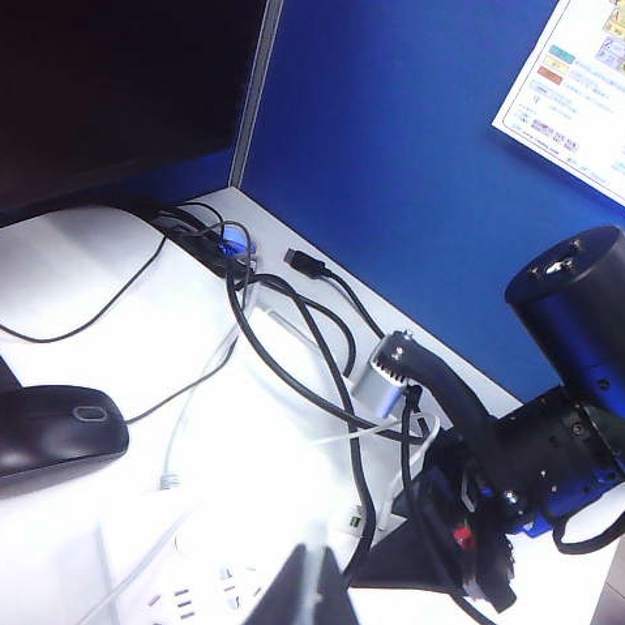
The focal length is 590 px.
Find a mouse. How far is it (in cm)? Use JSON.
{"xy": [28, 437], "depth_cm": 34.2}
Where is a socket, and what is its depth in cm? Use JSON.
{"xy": [191, 596], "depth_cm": 32.5}
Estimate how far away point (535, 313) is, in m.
0.278
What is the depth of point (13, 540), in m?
0.339
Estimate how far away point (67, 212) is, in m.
0.542
